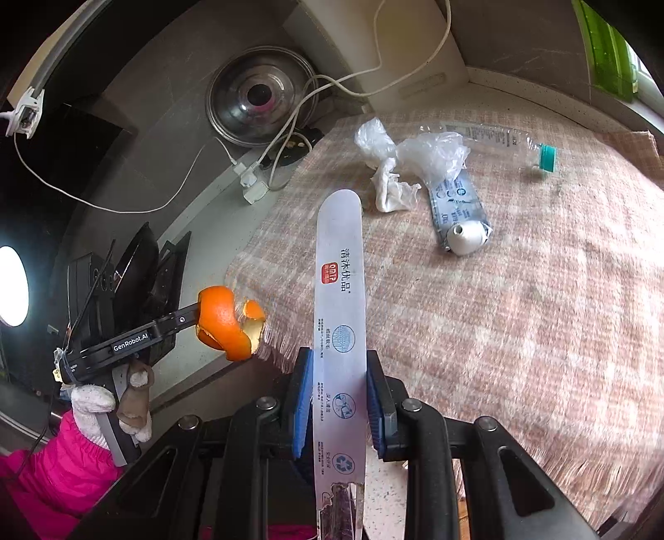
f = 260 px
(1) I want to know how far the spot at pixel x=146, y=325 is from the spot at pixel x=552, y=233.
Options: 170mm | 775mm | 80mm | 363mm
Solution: 363mm
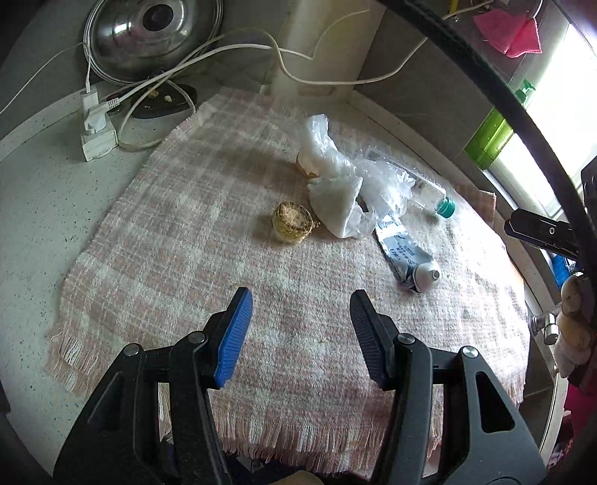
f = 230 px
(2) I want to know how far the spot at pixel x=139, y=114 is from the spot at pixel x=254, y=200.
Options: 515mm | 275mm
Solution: 275mm
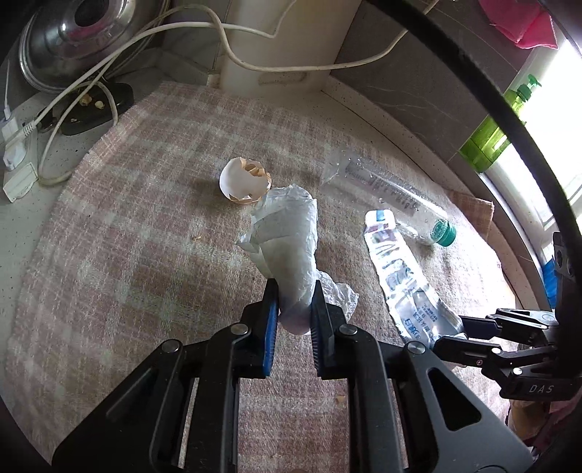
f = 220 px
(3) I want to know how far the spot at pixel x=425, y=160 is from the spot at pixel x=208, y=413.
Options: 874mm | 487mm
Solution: 487mm
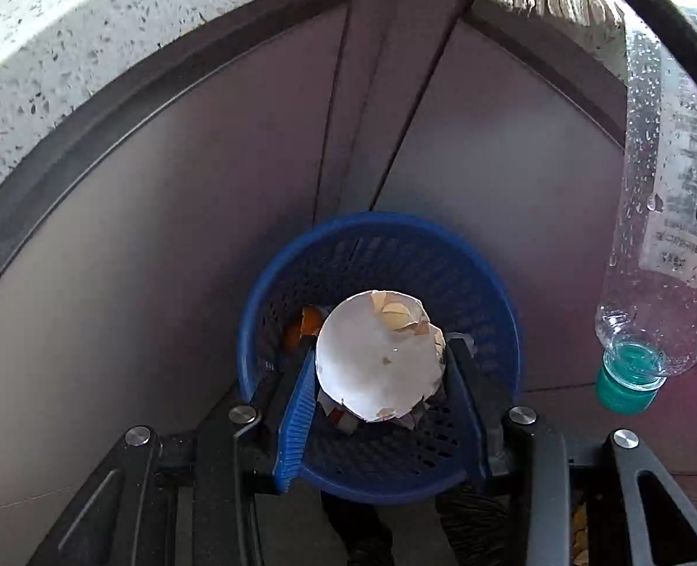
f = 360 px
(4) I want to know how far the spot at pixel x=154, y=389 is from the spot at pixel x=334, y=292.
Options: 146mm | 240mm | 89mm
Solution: 240mm
